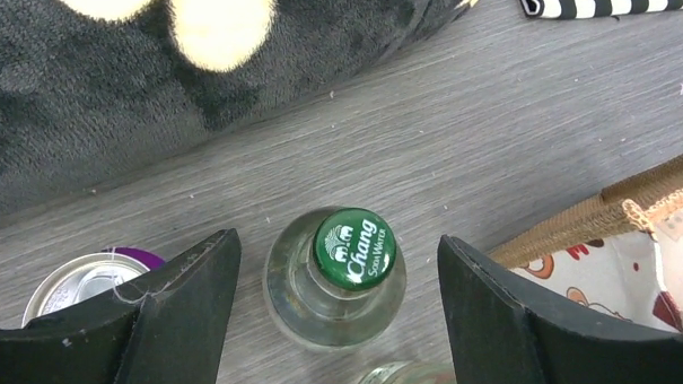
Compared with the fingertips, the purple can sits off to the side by 10 centimeters left.
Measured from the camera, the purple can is 17 centimeters away.
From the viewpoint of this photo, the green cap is 14 centimeters away.
